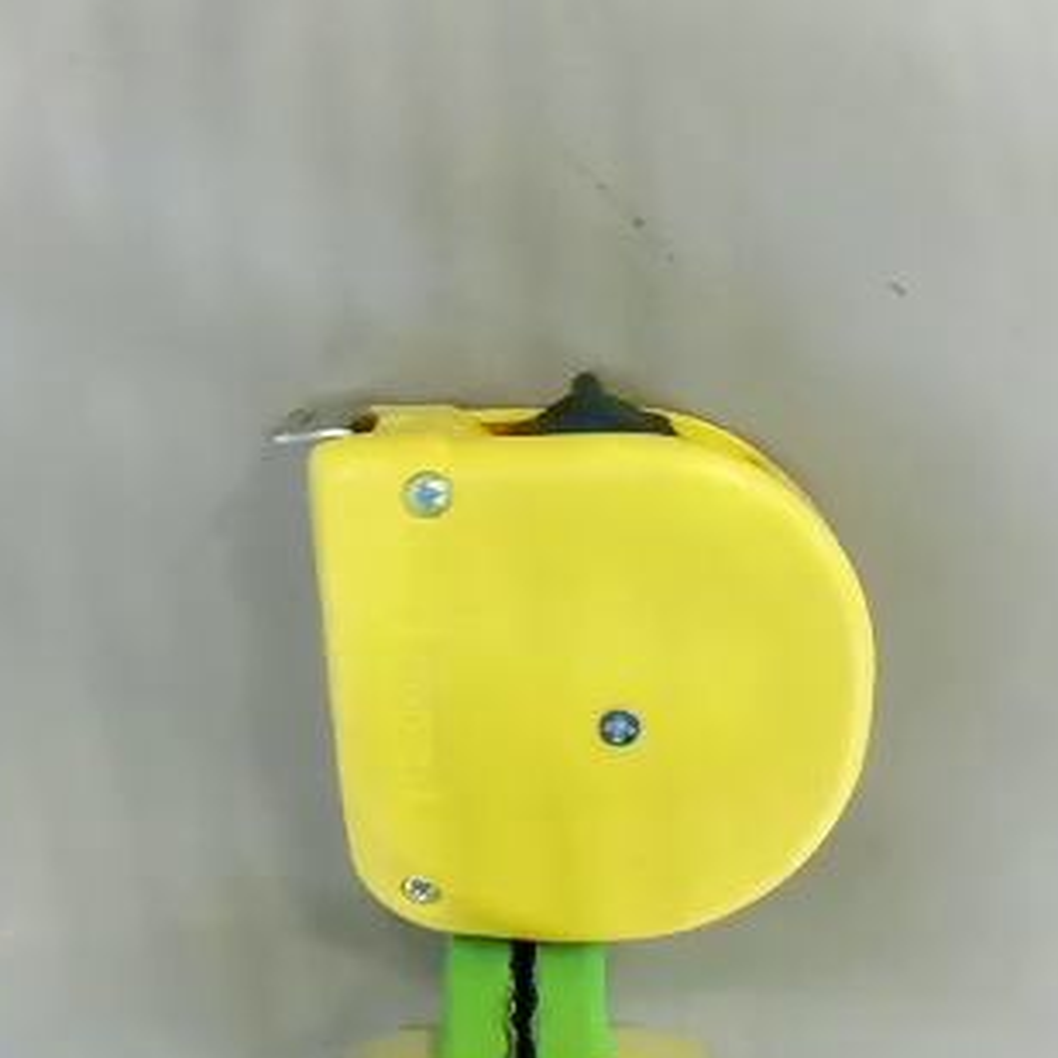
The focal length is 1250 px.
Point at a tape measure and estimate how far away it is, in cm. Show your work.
Pixel: (595, 668)
Endpoints: (328, 674), (874, 674)
Size in pixels = 874 - 328 = 546 px
Real size ≈ 5.1 cm
Depth = focal length × real size / size in pixels = 1250 × 5.1 / 546 = 11.7 cm
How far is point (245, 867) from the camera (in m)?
0.15
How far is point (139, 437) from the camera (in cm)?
13.6
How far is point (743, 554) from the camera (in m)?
0.11
